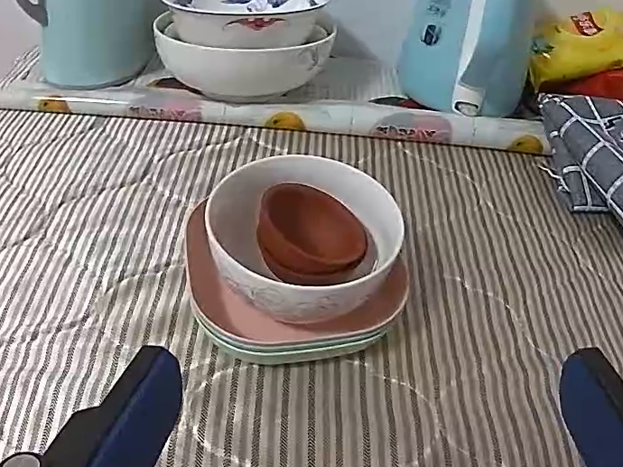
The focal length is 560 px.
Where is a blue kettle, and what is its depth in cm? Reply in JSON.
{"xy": [468, 43], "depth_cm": 53.6}
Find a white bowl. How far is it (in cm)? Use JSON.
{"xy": [232, 215], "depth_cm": 34.2}
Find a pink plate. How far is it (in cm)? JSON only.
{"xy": [237, 317], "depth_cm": 32.9}
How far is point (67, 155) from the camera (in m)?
0.46
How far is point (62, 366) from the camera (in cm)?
30.7
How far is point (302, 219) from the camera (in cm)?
36.7
